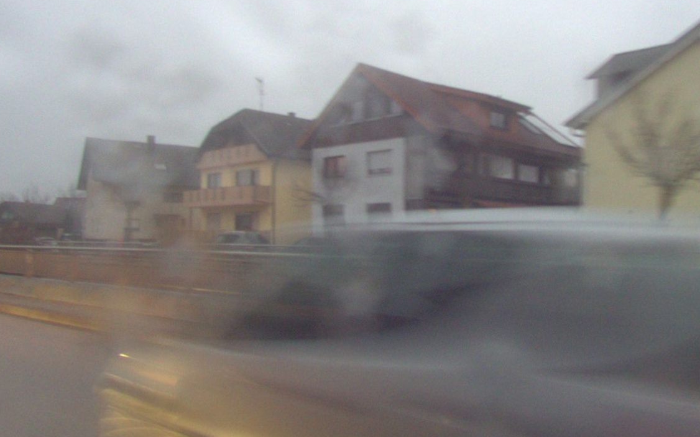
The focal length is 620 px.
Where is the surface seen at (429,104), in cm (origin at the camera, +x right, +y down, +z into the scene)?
(437, -606, 3379)

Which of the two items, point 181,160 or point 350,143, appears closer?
point 350,143

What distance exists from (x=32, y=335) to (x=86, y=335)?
3.75 ft

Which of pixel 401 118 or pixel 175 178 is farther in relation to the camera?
pixel 175 178

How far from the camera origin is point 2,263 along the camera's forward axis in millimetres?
15162

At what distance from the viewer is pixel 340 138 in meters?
35.0

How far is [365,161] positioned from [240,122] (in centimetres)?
1338

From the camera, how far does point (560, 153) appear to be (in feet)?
125

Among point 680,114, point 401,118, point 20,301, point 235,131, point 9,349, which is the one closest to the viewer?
point 9,349

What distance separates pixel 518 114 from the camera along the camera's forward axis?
34551 mm

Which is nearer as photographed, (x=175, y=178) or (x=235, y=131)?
(x=235, y=131)

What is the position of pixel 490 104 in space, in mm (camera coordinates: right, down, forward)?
(7480, -5886, 32669)

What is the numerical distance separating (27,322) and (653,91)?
2117cm

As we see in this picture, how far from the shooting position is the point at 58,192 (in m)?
36.1

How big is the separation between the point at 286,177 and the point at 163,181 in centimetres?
2837

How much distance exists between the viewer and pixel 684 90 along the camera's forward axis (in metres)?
21.5

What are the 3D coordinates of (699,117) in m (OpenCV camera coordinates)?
(12.35, -3.49, 21.12)

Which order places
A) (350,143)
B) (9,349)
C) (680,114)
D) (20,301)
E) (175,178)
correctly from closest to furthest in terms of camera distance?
(9,349) → (20,301) → (680,114) → (350,143) → (175,178)

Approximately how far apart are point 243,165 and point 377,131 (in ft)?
40.4

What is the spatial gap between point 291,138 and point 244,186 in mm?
4608

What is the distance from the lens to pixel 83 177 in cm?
6976

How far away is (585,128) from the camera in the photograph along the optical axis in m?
23.9

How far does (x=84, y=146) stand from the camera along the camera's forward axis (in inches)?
2606
